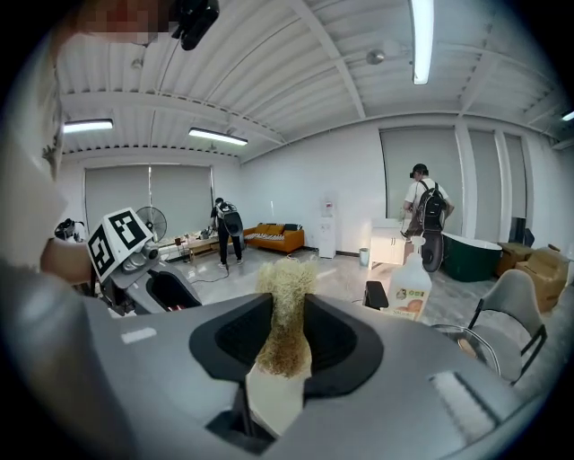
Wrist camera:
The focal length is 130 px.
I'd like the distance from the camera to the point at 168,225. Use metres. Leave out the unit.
2.74
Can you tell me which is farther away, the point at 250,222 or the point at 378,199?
point at 250,222
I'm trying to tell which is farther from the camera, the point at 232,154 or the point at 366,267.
point at 232,154
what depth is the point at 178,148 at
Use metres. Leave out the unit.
2.51
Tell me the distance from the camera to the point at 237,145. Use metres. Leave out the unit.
3.11
